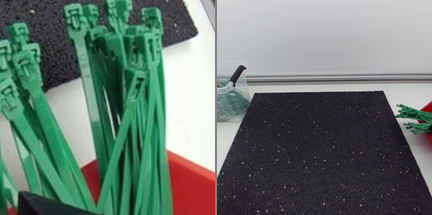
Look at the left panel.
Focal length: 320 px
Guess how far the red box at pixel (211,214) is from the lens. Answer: Approximately 160mm.
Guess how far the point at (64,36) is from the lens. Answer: Approximately 224mm.
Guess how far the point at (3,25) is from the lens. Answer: Approximately 193mm.
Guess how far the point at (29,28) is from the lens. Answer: Approximately 206mm.
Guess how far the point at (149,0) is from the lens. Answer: Approximately 305mm.
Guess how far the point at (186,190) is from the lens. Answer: Approximately 167mm.
